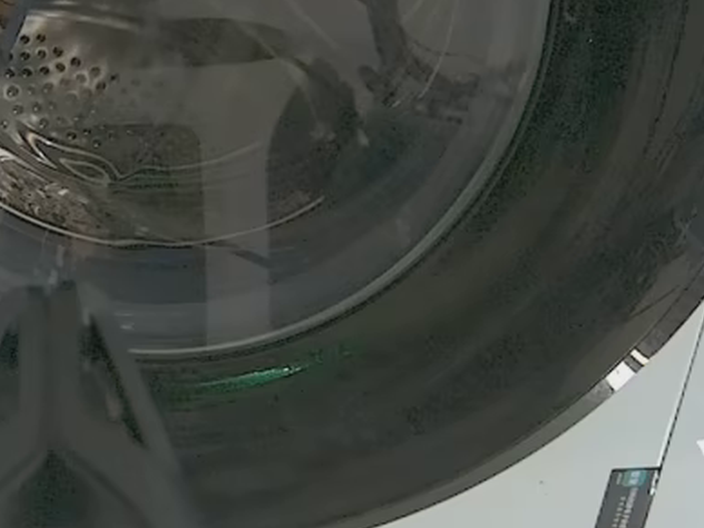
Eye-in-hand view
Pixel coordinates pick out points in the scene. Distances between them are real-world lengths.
Between the point at (x=260, y=405) and the point at (x=648, y=107), the distance is 7.3 inches.
A straight line from the point at (x=343, y=294) to the point at (x=407, y=9) would be 4.7 inches long.
Measured from the camera, the point at (x=358, y=278) is 15.3 inches away.
Going straight from the point at (x=358, y=278) to the point at (x=429, y=198) covers 1.7 inches.
The camera sees the point at (x=260, y=405) at a depth of 15.3 inches.
